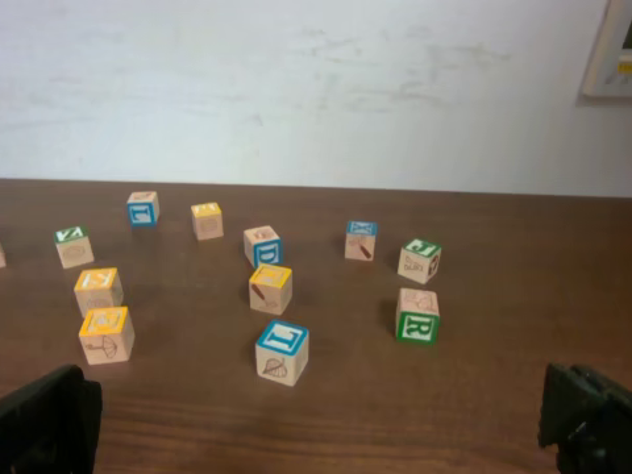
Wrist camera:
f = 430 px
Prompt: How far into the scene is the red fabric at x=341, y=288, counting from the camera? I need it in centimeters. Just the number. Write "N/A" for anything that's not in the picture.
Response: N/A

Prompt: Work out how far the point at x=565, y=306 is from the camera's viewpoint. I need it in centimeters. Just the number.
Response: 40.8

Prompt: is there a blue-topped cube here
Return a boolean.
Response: true

